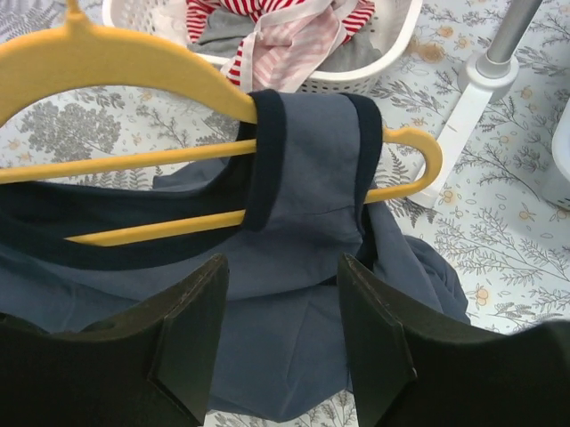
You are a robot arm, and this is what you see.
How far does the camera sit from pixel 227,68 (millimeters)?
353 mm

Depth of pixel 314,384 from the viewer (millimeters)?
304 mm

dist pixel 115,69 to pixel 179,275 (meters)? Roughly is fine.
0.14 m

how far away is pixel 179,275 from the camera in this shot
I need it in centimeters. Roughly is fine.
24 cm

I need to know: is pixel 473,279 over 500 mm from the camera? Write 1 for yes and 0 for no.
0

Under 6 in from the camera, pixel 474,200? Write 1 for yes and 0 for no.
0

